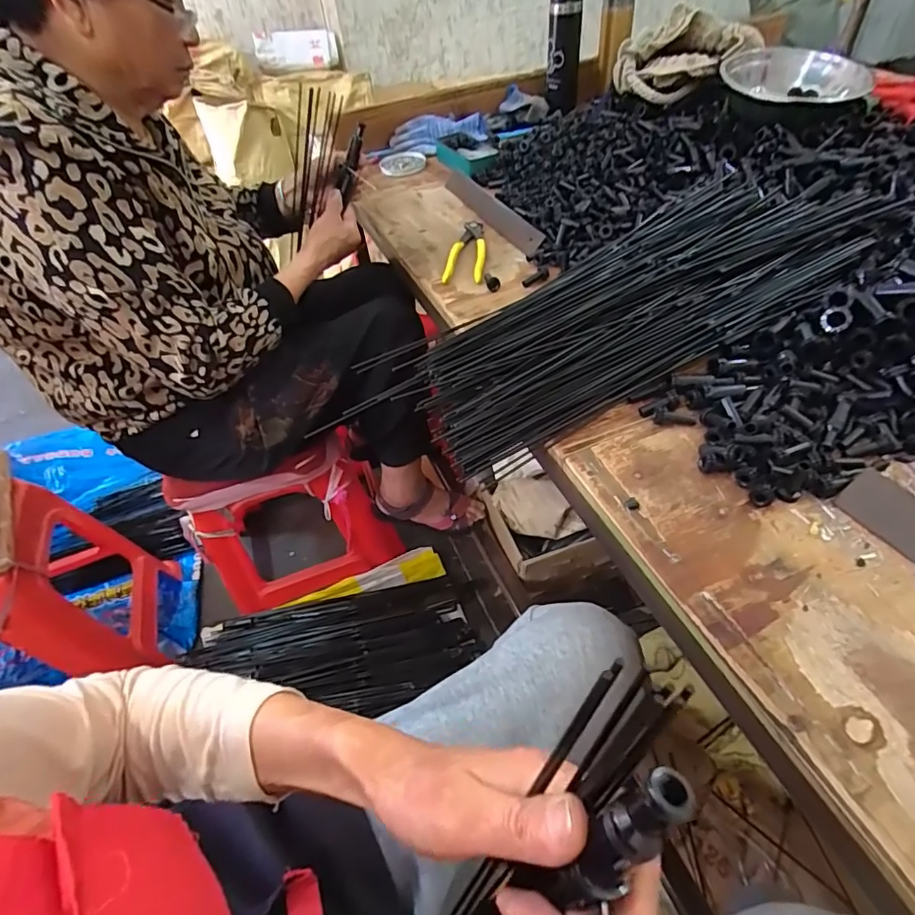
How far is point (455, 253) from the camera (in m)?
0.748
